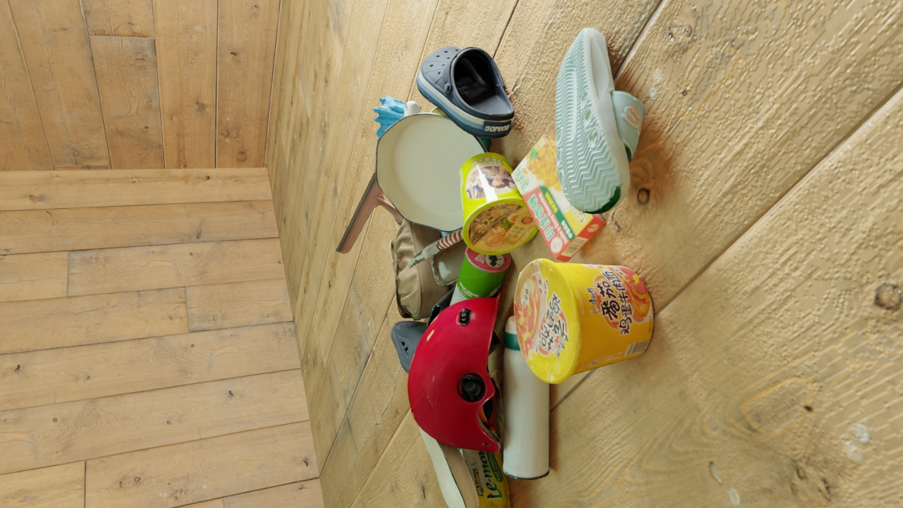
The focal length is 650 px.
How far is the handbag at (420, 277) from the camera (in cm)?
125.9
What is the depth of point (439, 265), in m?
1.059
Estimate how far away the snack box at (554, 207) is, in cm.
82.9
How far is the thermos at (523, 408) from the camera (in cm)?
91.7
